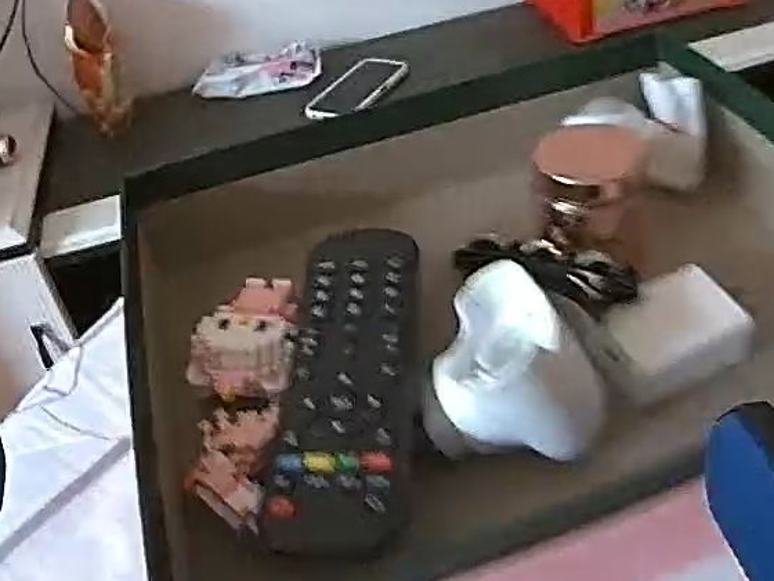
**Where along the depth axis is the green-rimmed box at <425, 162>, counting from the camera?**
40.7 cm

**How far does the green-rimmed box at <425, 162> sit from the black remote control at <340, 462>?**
18.9 cm

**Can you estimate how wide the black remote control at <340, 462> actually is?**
4.3 cm

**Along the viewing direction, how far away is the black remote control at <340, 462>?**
24.6 cm

